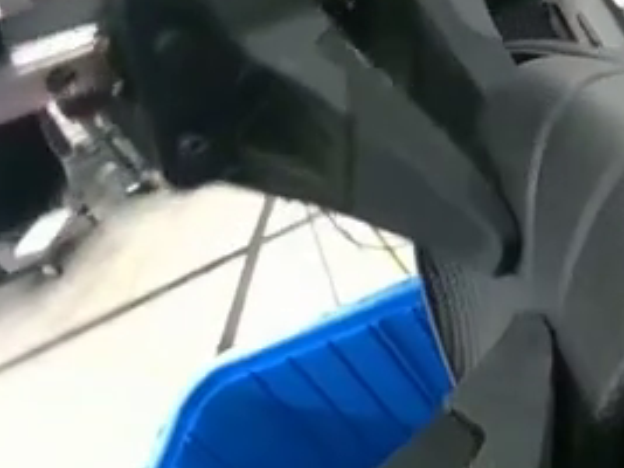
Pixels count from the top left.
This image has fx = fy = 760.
Quick one: depth of the surface at 265,143? Tell me briefly. Answer: Approximately 0.164 m.
how far is the surface at 347,122 from the surface at 316,162 in real life
Tell me briefly. Answer: My estimate is 0.014 m.
Has the surface at 75,366 got more than 2 m of space between it and the camera? Answer: yep
If I'm looking through this camera, how far away is the surface at 608,232? Tell me briefly. Answer: That's 0.100 m.
Which one's nearer, the surface at 267,373 or the surface at 347,122? Tell me briefly. Answer: The surface at 347,122 is closest.
